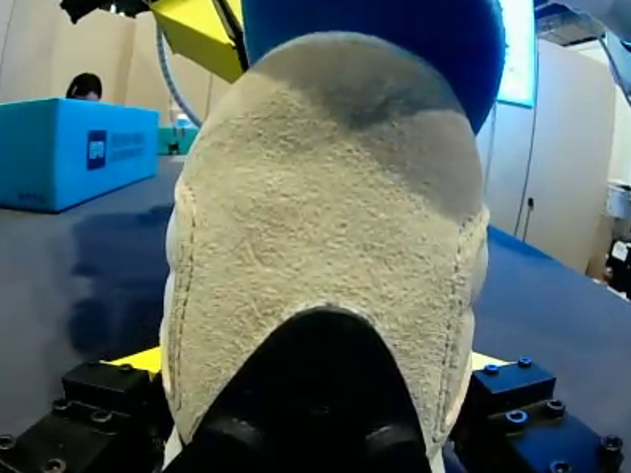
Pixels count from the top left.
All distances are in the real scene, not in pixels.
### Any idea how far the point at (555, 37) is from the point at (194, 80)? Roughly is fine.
129 inches

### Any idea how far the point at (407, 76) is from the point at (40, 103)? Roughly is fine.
16 inches

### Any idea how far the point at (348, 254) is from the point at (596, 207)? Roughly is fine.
117 inches

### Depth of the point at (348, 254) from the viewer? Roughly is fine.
3 inches

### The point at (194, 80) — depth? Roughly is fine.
88 inches

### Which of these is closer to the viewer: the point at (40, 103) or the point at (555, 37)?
the point at (40, 103)

